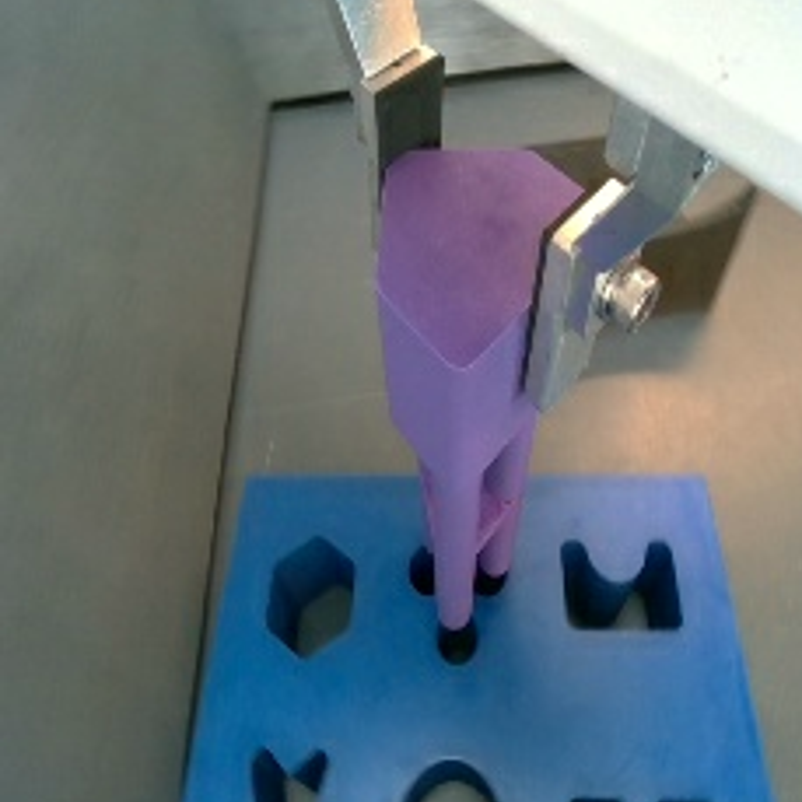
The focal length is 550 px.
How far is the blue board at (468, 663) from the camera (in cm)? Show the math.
True size ≈ 22.9 cm
Opposite edges: (211, 663), (744, 663)
Size in pixels = 744 − 211 = 533 px
Distance from the camera = focal length × true size / size in pixels = 550 × 22.9 / 533 = 23.6 cm
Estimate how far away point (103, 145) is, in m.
0.346
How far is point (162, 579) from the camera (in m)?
0.284
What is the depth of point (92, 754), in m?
0.237
